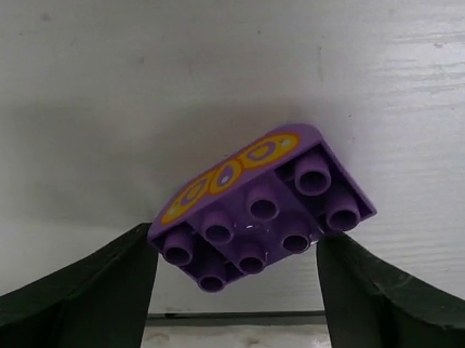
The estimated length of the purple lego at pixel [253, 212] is 5 cm.
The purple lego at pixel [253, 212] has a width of 3 cm.
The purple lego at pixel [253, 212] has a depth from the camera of 11 cm.
